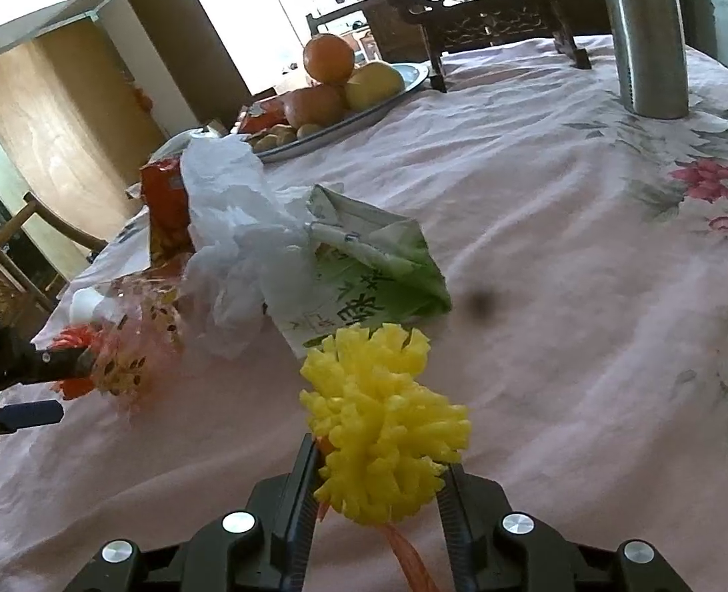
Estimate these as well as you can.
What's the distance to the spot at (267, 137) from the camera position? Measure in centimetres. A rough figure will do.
53
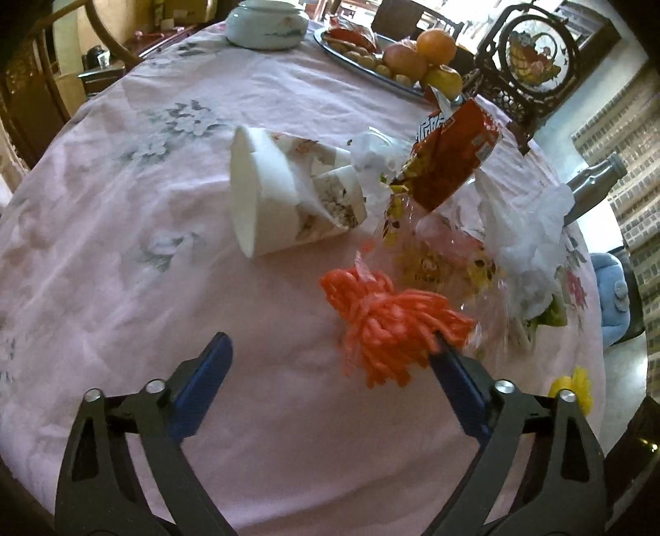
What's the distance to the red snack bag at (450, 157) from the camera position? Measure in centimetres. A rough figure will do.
15
